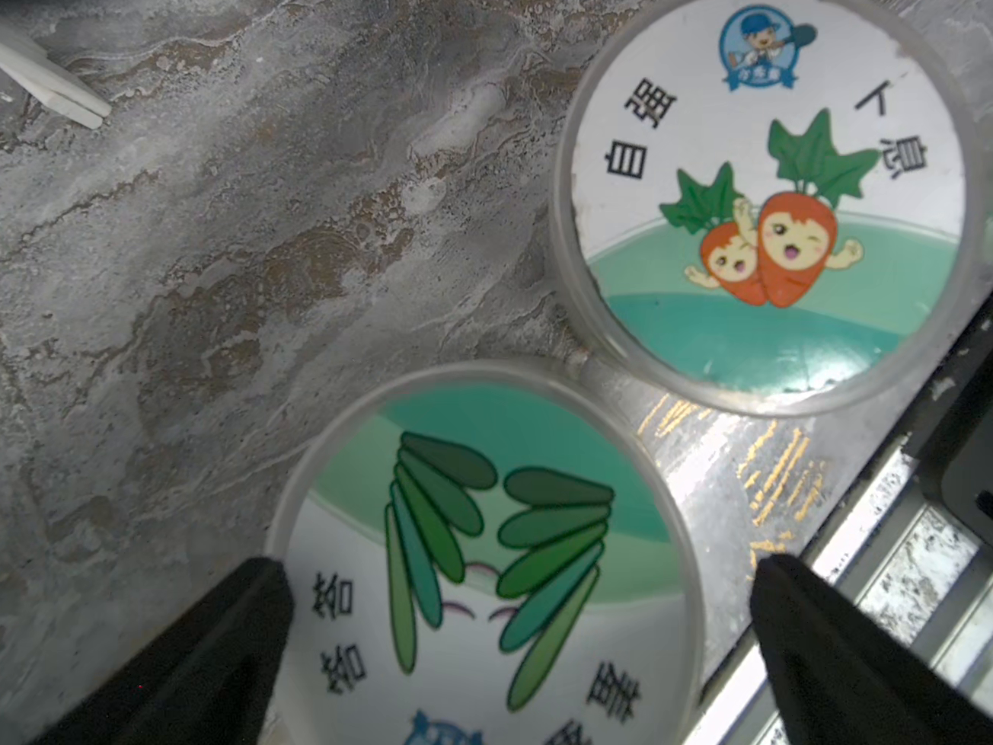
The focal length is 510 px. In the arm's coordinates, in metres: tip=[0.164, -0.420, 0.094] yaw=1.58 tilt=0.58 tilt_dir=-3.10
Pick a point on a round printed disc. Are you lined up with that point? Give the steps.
Round printed disc: pixel (479, 541)
Spot straight below the gripper: (522, 588)
Gap right in the picture ≈ -0.008 m
Gap up in the picture ≈ 0.011 m
Picture right, in the arm's axes = (cos(yaw), sin(yaw)) = (cos(1.58), sin(1.58)) = (-0.009, 1.000)
Picture up, in the arm's axes = (-sin(yaw), cos(yaw)) = (-1.000, -0.009)
Move = gap right × picture right + gap up × picture up = -0.008 × (-0.009, 1.000) + 0.011 × (-1.000, -0.009) = (-0.011, -0.008) m
Goal = tip + move = (0.164, -0.420) + (-0.011, -0.008) = (0.153, -0.428) m
Distance to move = √((-0.011)² + (-0.008)²) = 0.014 m
Lined up (within 0.02 m)? 0.014 < 0.02, so yes
